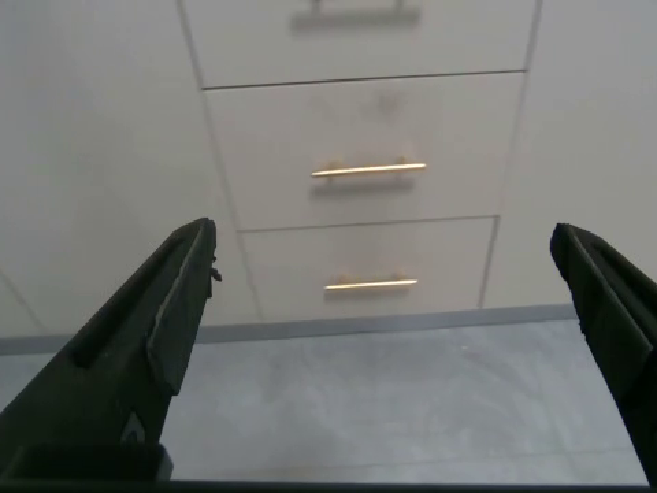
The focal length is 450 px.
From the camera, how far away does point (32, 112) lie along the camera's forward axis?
58.2cm

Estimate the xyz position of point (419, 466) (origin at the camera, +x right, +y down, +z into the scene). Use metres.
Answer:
(0.141, 0.340, 0.686)

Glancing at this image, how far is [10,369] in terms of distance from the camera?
0.921m

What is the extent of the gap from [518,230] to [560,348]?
25.4cm

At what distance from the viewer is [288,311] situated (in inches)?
33.87

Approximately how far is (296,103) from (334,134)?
0.065 meters

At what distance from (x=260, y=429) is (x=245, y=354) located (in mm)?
158

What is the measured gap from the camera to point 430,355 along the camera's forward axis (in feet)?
2.709

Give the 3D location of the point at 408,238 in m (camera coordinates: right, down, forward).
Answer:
(0.131, -0.013, 0.728)

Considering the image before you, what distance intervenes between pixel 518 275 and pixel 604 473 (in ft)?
1.079

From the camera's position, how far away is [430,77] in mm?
544

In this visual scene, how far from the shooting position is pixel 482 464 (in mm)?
673

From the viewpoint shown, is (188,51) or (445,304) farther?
(445,304)

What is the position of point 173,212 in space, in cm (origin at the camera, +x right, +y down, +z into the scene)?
(-23.4, -5.1, 69.3)

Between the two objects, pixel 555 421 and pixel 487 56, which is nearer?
pixel 487 56

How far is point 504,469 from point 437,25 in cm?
62.7

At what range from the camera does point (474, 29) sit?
0.506 m

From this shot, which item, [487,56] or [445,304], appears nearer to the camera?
[487,56]

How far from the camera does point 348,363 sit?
835 millimetres

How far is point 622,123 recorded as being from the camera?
1.927 ft

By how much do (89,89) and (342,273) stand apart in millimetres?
454
